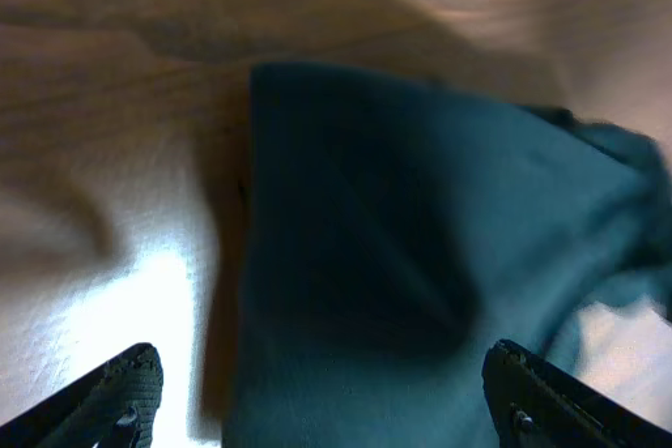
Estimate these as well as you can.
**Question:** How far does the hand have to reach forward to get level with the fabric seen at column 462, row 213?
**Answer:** 2.9 in

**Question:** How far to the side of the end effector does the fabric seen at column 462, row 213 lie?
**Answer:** 2.1 in right

